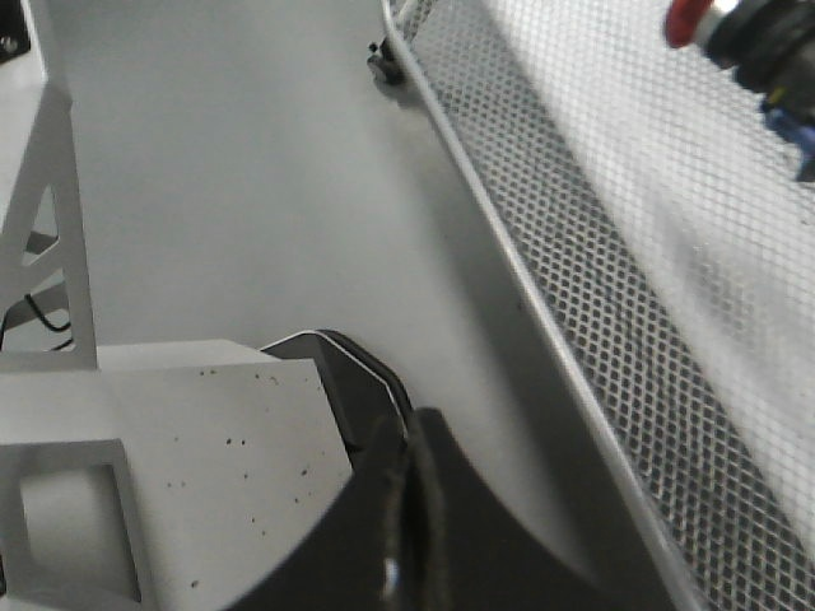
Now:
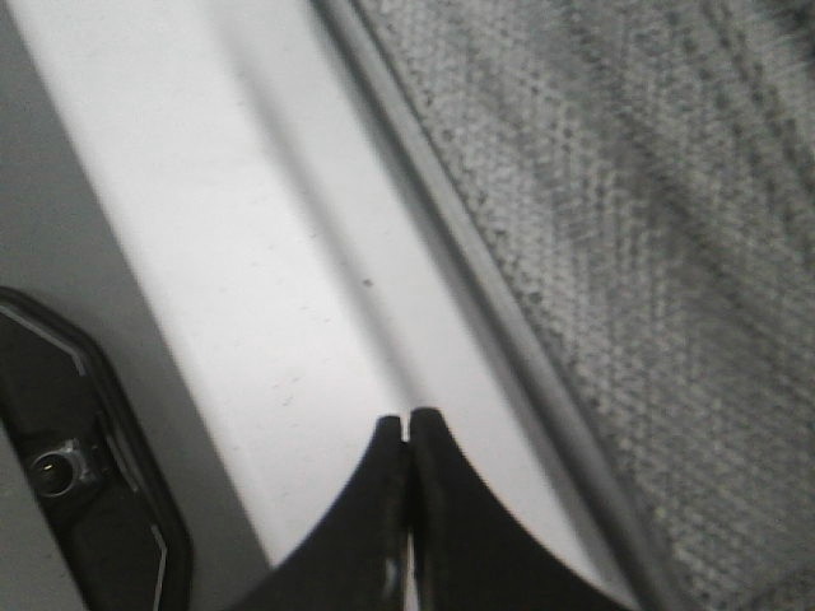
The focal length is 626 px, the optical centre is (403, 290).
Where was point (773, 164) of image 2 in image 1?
out of view
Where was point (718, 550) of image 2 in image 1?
out of view
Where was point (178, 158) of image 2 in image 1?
[655, 144]
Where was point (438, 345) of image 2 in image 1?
out of view
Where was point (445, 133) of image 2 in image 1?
out of view
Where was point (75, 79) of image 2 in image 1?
[579, 101]
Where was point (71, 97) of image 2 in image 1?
[577, 112]
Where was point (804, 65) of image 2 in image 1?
out of view
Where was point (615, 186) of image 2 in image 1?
out of view
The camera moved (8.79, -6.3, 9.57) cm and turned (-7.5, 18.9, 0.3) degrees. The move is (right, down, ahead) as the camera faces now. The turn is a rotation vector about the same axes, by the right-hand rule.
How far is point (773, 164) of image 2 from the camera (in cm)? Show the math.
Same point in image 1: out of view, so can't triangulate
Estimated depth ≈ 22.6 cm
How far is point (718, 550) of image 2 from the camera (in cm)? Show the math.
Same point in image 1: out of view, so can't triangulate
Estimated depth ≈ 20.2 cm
